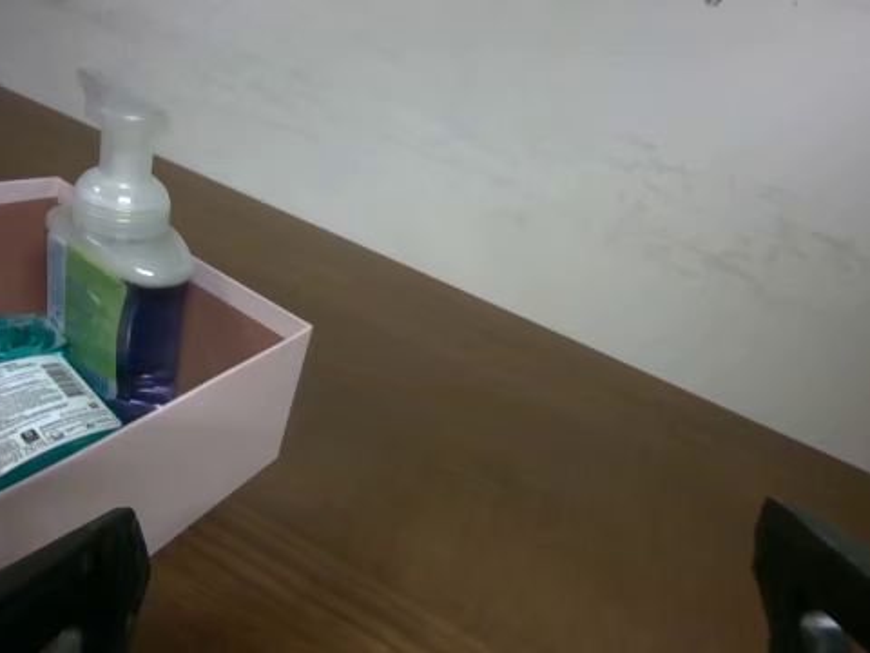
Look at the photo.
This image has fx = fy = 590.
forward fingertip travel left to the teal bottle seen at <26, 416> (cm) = 14.3
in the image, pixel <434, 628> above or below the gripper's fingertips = below
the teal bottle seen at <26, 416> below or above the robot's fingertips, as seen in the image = above
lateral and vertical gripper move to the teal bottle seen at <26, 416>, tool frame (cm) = left 17.8; down 7.2
